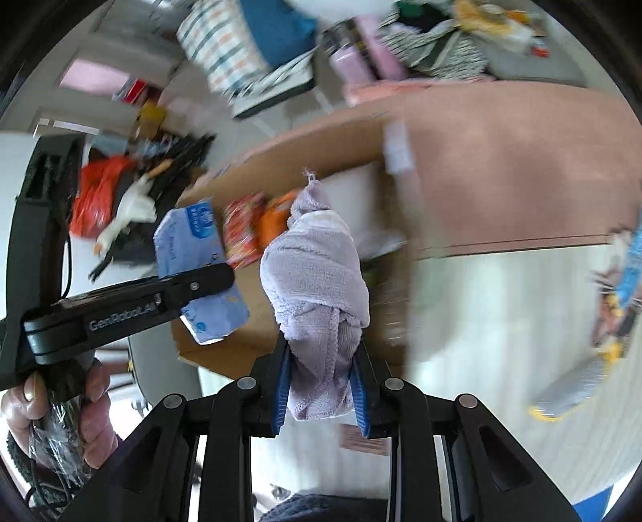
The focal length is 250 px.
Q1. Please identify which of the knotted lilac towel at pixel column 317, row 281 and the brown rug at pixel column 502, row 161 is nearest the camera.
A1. the knotted lilac towel

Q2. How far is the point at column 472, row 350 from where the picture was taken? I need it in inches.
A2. approximately 9.0 in

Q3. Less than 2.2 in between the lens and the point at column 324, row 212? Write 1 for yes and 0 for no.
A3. 0

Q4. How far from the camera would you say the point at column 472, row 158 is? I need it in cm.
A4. approximately 23.0 cm

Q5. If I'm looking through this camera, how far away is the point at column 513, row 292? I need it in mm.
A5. approximately 207 mm

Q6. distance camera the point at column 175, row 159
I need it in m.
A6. approximately 1.424 m

